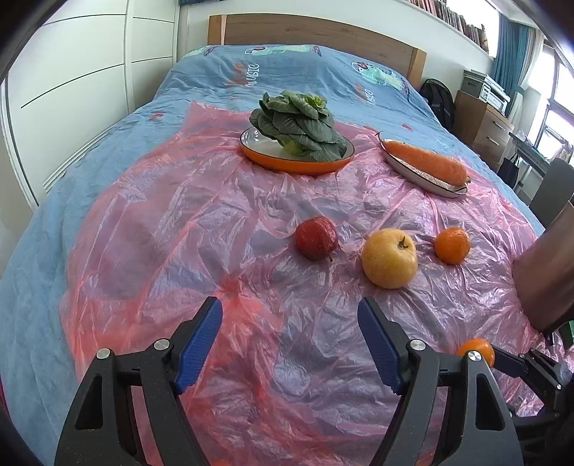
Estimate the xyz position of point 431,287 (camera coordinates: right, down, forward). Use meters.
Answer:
(0.134, 0.042, 0.171)

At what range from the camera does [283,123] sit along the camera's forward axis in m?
0.254

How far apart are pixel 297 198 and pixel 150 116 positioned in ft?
1.669

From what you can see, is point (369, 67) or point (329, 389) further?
point (369, 67)

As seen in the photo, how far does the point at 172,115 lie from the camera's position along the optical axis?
0.420 metres

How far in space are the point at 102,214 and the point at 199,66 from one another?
0.936m

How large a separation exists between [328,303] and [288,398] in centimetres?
7.5

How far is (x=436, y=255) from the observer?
0.201 meters

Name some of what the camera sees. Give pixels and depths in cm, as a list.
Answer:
- orange plate [287,165]: 25.5 cm
- leafy green vegetable [298,125]: 25.5 cm
- yellow apple [389,258]: 15.8 cm
- pink plastic sheet [215,233]: 17.1 cm
- mandarin [452,246]: 18.6 cm
- red apple [316,237]: 17.3 cm

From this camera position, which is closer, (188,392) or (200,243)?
(188,392)

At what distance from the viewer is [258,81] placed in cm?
71.8

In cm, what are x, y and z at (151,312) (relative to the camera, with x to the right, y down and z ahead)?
(-8.3, 4.3, 11.1)

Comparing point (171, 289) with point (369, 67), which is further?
point (369, 67)

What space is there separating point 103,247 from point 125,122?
1.615ft

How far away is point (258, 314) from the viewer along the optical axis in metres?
0.139

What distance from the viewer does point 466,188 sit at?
1.004ft

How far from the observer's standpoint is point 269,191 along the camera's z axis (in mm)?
222

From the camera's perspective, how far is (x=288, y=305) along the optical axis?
149mm
